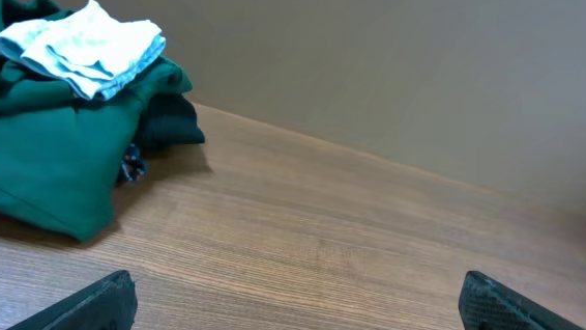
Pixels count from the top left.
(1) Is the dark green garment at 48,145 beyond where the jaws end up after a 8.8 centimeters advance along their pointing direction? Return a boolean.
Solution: true
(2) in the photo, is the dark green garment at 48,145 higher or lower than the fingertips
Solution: higher
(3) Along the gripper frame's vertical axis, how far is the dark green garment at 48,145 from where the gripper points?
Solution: down 3.4 centimeters
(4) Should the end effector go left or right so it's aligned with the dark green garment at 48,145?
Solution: left
